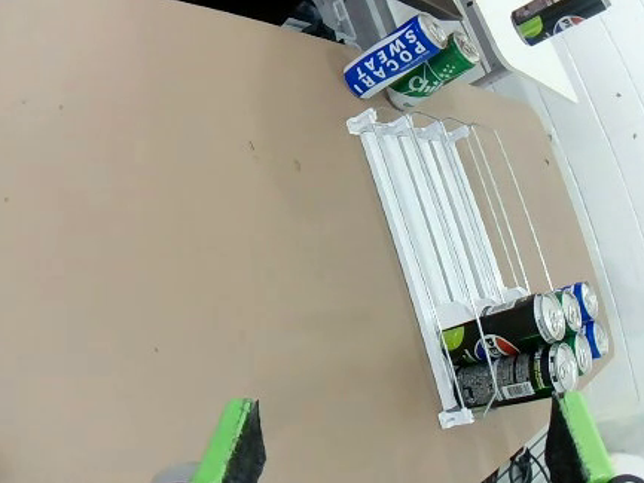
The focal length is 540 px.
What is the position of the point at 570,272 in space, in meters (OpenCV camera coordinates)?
(0.488, 0.062, 0.982)

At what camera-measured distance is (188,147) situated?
0.466 m

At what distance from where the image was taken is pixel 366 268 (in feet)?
1.888

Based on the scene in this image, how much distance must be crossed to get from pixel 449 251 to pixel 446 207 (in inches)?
2.67

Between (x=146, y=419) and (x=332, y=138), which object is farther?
(x=332, y=138)

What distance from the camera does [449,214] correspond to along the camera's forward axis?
0.714 m

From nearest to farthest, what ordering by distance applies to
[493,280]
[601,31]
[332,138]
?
[332,138], [493,280], [601,31]

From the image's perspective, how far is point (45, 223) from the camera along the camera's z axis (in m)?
0.357

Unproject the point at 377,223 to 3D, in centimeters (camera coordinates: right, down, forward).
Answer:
(6.3, -2.0, 61.4)

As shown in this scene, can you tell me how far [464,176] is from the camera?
2.561 feet

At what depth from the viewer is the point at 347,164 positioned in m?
0.612

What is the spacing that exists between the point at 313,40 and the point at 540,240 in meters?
0.553

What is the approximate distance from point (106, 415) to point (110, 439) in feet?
0.056

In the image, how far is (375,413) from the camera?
1.700ft

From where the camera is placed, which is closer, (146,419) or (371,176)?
(146,419)

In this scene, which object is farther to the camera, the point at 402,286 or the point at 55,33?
the point at 402,286

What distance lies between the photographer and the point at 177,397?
38.6 centimetres

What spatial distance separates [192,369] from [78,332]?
9.6 cm

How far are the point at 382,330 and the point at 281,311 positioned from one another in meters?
0.135

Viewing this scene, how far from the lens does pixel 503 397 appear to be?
0.539 meters

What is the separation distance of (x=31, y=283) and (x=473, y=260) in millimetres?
560

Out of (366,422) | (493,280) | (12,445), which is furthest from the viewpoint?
(493,280)

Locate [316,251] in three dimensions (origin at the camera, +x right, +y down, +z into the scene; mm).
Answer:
(-6, 10, 533)
